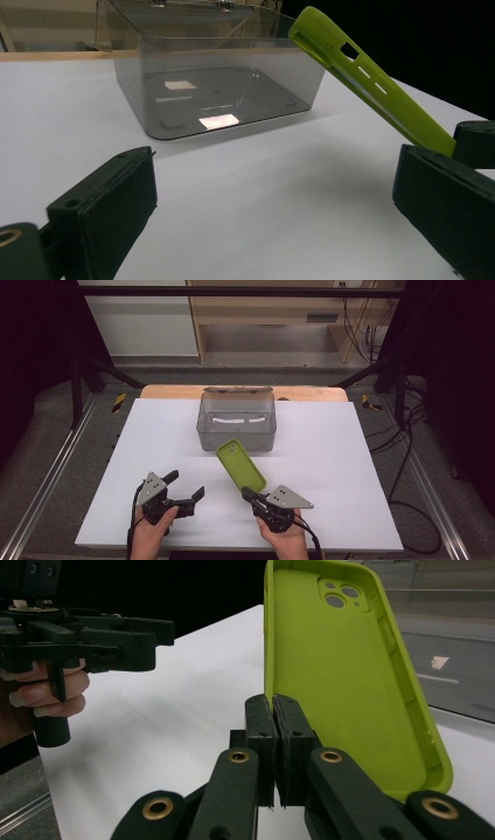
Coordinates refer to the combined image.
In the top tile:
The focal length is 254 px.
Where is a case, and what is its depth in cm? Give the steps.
Pixel: (374, 82)
Edge pixels: (297, 18), (456, 152)
Size in pixels = √((456 - 297)² + (152 - 18)²) = 208 px
Actual size ≈ 12.4 cm
Depth = focal length × actual size / size in pixels = 254 × 12.4 / 208 = 15.1 cm
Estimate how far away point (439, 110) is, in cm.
43.1
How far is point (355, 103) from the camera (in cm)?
39.8
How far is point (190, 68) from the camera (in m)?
0.212
